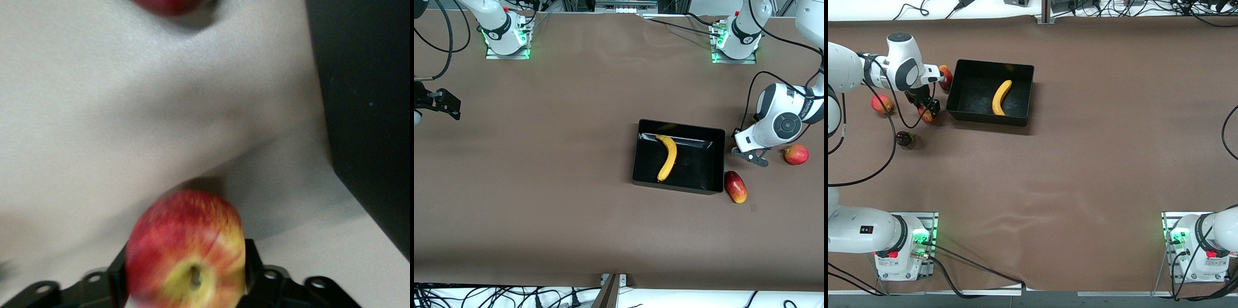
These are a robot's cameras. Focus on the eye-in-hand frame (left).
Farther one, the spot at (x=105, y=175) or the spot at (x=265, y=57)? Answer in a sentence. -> Out of the spot at (x=105, y=175) and the spot at (x=265, y=57), the one further from the camera is the spot at (x=105, y=175).
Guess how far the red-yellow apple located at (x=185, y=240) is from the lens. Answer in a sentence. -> The distance between the lens and the red-yellow apple located at (x=185, y=240) is 12.8 cm.
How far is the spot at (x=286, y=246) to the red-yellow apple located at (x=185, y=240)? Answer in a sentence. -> The direct distance between the spot at (x=286, y=246) and the red-yellow apple located at (x=185, y=240) works out to 10.3 cm.
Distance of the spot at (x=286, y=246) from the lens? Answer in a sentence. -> The estimated depth of the spot at (x=286, y=246) from the camera is 19.5 cm.
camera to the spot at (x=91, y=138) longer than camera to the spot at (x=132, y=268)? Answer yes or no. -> Yes
